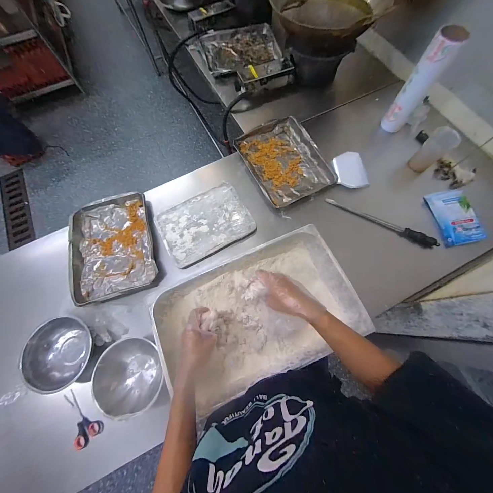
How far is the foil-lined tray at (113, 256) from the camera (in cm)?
77.6
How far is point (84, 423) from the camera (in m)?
0.618
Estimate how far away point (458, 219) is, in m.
0.735
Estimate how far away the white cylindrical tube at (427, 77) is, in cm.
78.0
